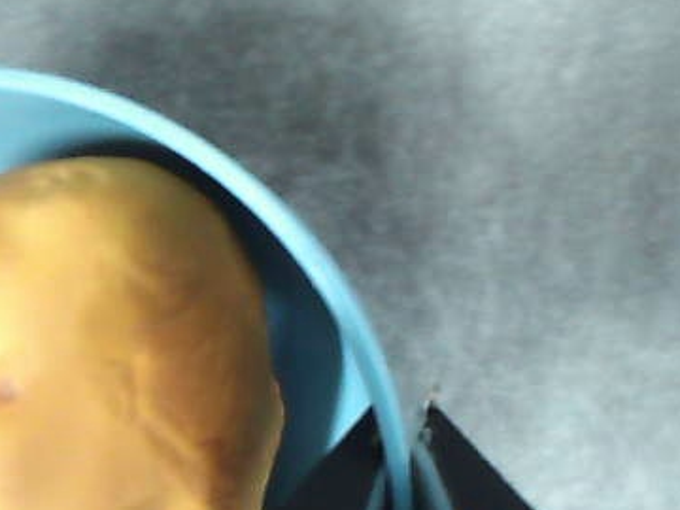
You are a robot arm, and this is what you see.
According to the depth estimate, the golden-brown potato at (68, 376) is 0.114 meters from the camera.
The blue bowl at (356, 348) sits 0.105 meters from the camera.
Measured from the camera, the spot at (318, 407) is 0.151 meters away.
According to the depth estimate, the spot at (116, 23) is 0.179 meters from the camera.
